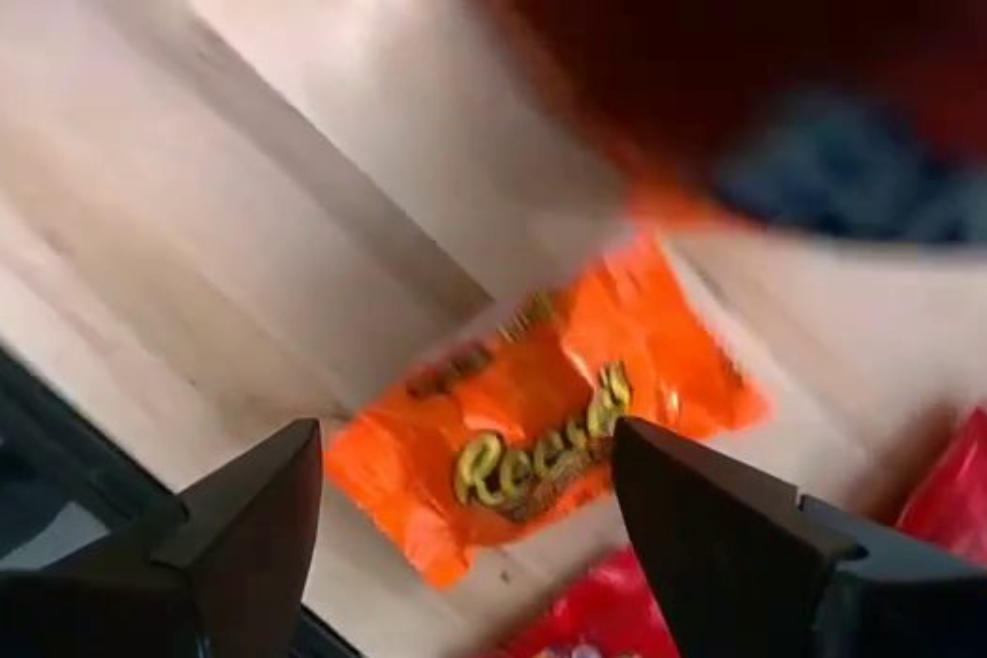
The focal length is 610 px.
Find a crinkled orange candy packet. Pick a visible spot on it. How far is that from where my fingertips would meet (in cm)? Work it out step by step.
Where the fingertips would meet: at (476, 442), depth ≈ 10.9 cm
Crinkled orange candy packet: at (470, 459), depth ≈ 12.9 cm
Ahead = object depth - fingertip depth = 12.9 - 10.9 = 2.0 cm
Right of the fingertips ≈ 0.1 cm
Down from the fingertips ≈ 0.7 cm
Straight-line distance = √(ahead² + right² + down²) = √(2.0² + 0.1² + 0.7²) = 2.1 cm
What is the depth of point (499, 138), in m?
0.134
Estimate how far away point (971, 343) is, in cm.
13.5
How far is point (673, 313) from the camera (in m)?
0.131
